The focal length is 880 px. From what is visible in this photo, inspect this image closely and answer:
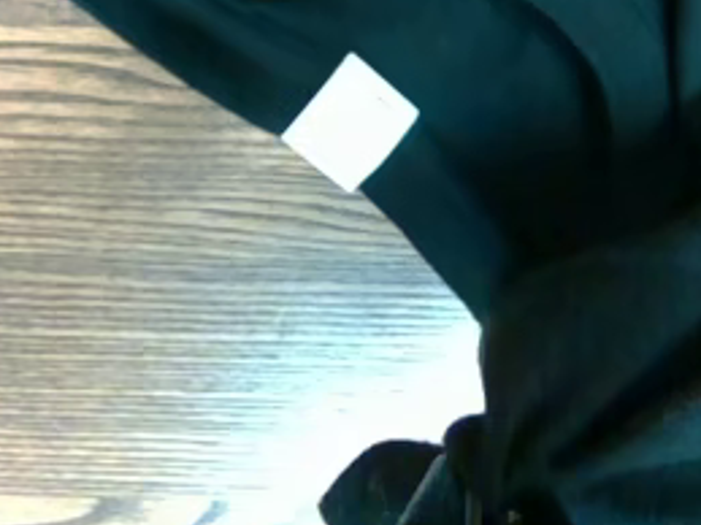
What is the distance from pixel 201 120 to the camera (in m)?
0.269

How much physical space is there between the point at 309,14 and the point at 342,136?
0.117ft

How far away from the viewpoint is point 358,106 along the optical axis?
0.253m

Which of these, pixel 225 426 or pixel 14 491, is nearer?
pixel 225 426

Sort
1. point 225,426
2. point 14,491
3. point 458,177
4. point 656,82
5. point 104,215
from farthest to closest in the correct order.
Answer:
point 14,491, point 225,426, point 104,215, point 458,177, point 656,82

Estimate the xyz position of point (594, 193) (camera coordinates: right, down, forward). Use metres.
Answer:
(0.072, -0.020, 0.251)

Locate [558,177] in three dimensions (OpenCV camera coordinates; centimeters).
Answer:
(6.1, -2.5, 25.2)

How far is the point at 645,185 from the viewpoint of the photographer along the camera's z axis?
0.803 ft

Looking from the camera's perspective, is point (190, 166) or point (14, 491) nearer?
point (190, 166)

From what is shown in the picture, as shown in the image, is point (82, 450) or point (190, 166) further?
point (82, 450)

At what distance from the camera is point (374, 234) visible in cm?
27.6

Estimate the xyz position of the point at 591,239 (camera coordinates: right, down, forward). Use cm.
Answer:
(7.1, -0.7, 25.3)

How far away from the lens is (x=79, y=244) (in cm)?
29.0

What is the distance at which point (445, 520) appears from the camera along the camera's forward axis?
0.077 m

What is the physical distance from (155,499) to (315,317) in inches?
3.57

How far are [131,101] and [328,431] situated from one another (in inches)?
4.90

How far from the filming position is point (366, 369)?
295 mm

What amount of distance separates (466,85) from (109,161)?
0.111m

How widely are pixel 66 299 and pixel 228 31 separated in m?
0.105

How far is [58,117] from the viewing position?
274 millimetres

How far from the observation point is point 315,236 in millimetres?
279

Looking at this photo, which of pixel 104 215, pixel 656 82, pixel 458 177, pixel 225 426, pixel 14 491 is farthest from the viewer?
pixel 14 491

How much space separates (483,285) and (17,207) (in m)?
0.144
